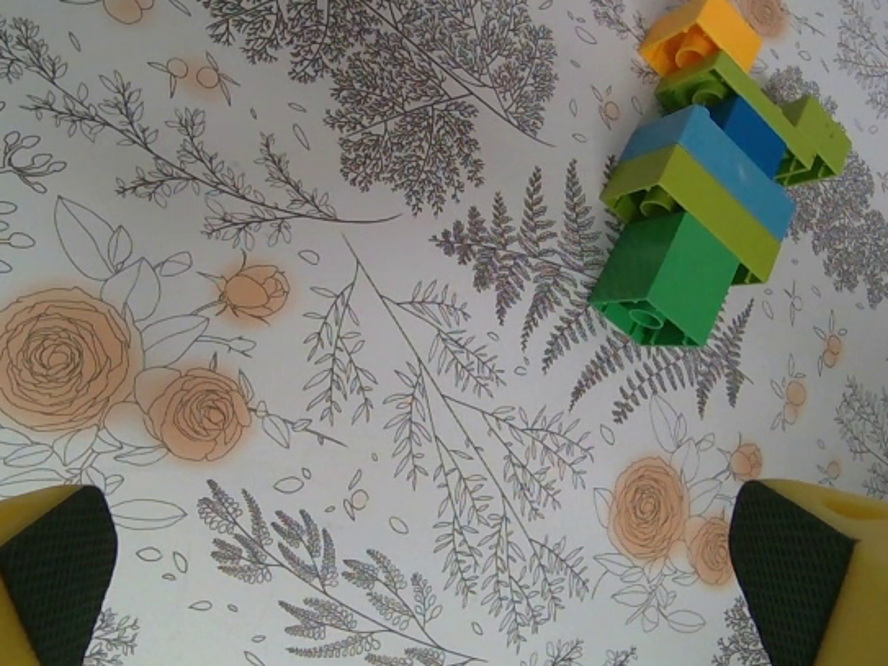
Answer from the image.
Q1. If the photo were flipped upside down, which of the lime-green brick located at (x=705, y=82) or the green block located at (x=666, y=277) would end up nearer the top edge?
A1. the green block

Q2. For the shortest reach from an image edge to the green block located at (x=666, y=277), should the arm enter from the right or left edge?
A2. right

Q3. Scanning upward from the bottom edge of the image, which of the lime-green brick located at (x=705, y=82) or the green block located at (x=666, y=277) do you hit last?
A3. the lime-green brick

